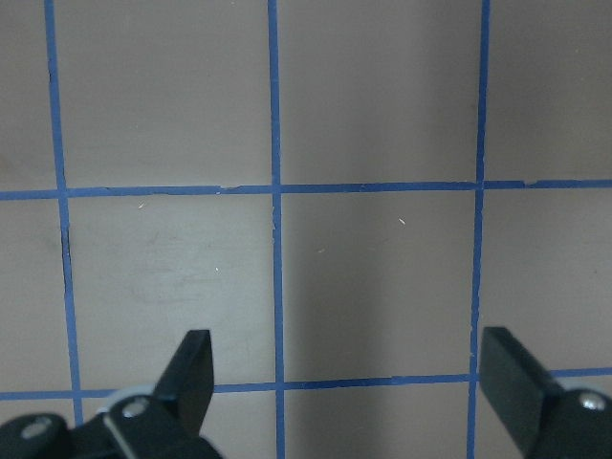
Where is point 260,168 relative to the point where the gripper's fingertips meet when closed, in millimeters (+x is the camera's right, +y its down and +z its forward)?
(-72, -106, 353)

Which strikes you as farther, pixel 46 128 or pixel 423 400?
pixel 423 400

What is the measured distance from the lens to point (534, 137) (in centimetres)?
52.6

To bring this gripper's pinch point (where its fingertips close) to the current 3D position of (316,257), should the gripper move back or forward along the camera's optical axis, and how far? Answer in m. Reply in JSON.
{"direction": "forward", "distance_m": 0.368}

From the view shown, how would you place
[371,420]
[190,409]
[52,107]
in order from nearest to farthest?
[190,409], [52,107], [371,420]

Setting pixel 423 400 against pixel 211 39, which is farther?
pixel 423 400

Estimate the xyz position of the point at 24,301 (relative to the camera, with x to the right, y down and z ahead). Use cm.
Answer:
(-33.3, 8.5, 51.3)

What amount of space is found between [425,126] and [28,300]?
0.500 meters

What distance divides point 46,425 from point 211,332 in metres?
0.450

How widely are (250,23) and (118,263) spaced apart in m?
0.309

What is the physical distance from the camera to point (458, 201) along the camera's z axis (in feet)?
1.737

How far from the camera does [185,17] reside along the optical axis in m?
0.488

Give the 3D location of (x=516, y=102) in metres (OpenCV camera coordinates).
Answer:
(0.236, -0.146, 0.520)

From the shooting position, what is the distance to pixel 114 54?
488 millimetres

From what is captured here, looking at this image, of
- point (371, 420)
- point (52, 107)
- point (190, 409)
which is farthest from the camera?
point (371, 420)

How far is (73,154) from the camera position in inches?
19.59

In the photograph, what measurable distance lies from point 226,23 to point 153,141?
6.01 inches

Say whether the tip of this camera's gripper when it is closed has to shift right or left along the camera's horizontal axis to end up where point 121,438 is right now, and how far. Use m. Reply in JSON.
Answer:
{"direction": "left", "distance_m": 0.050}

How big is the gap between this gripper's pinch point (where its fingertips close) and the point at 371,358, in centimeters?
40.9

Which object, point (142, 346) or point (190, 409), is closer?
point (190, 409)

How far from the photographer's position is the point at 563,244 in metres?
0.544

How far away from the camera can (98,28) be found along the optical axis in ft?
1.587

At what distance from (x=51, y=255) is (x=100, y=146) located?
13.8 cm

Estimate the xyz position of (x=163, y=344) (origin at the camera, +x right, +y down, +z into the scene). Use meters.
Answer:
(-0.178, 0.139, 0.529)

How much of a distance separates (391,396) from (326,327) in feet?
0.397

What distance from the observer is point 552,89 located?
0.521 metres

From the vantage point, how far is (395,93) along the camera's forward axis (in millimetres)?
511
